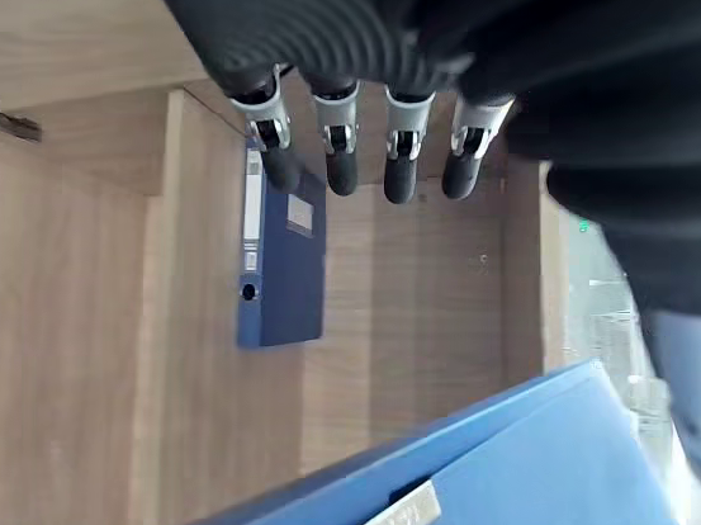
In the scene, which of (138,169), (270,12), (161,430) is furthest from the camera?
(138,169)

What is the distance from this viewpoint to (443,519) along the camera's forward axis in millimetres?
95

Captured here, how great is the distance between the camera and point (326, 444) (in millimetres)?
547

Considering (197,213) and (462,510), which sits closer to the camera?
(462,510)

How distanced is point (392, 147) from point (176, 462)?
0.28 meters

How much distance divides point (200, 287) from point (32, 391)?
26.7 cm

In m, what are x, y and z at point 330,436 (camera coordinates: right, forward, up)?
(-0.028, 0.550, -0.246)

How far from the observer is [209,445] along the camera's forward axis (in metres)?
0.34

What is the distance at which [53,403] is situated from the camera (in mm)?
456

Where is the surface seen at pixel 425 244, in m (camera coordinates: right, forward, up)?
(0.109, 0.575, 0.026)

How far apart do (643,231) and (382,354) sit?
0.49 m

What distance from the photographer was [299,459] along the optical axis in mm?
525

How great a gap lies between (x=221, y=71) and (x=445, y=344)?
495 mm

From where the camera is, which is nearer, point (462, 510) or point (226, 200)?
point (462, 510)

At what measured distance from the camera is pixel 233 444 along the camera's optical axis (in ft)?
1.25

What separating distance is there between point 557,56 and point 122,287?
2.013 ft

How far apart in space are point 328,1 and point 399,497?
0.11 metres

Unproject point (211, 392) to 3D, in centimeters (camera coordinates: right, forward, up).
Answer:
(-12.4, 35.0, -11.6)

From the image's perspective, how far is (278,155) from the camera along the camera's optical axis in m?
0.17

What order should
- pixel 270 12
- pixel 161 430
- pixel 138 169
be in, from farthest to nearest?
pixel 138 169 → pixel 161 430 → pixel 270 12

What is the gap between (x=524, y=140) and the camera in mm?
91

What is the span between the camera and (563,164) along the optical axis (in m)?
0.09

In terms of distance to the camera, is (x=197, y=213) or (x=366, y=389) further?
(x=366, y=389)
